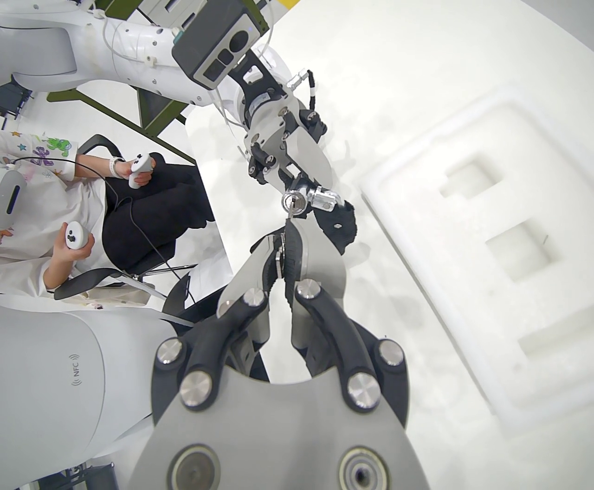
- Along the camera's optical axis, how much farther is the surface at [60, 188] than the surface at [324, 106]?
a. 14.6 cm
b. 7.4 cm
c. 56.9 cm
d. 28.8 cm
- d. 28.8 cm
- How far away does the surface at [44, 373] sit from the point where this was shot?
a. 59.1 cm
b. 23.3 cm
c. 37.1 cm
- b. 23.3 cm
- Looking at this photo, what's the depth of the surface at [116, 94]?
a. 219.0 cm
b. 24.8 cm
c. 51.3 cm
d. 106.0 cm
- a. 219.0 cm
- For this photo, is the surface at [55, 342] or the surface at [222, 469] closer to the camera?
a. the surface at [55, 342]
b. the surface at [222, 469]
- b. the surface at [222, 469]
- I'd like the distance from the camera to the surface at [68, 172].
a. 142.5 cm
b. 69.4 cm
c. 33.8 cm
d. 16.5 cm
- b. 69.4 cm
